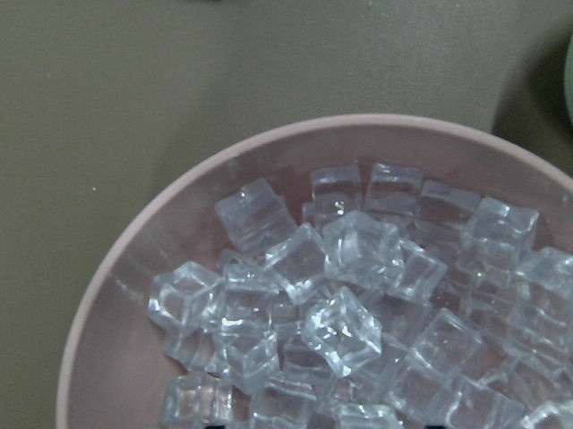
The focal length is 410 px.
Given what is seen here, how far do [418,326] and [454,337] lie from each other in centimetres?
1.5

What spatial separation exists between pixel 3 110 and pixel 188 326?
170mm

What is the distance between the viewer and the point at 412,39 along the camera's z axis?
0.221m

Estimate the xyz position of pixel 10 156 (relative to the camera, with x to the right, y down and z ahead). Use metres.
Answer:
(-0.156, -0.032, 0.232)

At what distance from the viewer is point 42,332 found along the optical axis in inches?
9.16

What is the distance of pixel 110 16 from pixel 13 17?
0.056 meters

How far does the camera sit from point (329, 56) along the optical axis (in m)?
0.223

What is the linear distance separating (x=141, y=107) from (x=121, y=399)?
148mm

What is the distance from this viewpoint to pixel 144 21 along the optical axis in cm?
22.8

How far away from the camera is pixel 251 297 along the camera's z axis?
170 mm

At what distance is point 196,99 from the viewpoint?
0.744ft

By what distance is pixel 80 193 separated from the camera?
0.757ft

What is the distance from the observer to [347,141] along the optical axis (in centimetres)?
13.7

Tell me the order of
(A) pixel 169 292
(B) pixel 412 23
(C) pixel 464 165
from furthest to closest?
1. (B) pixel 412 23
2. (A) pixel 169 292
3. (C) pixel 464 165

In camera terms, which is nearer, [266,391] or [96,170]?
[266,391]

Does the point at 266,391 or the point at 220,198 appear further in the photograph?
the point at 266,391

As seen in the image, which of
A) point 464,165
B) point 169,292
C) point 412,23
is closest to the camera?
point 464,165

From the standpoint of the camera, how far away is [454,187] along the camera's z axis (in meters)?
0.158

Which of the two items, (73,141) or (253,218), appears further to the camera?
(73,141)

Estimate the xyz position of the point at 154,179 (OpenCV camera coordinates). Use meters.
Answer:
(-0.074, -0.019, 0.229)

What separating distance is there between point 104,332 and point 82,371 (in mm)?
14

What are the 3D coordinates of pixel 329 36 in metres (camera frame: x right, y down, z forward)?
(0.022, -0.096, 0.223)

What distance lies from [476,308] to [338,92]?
127 millimetres
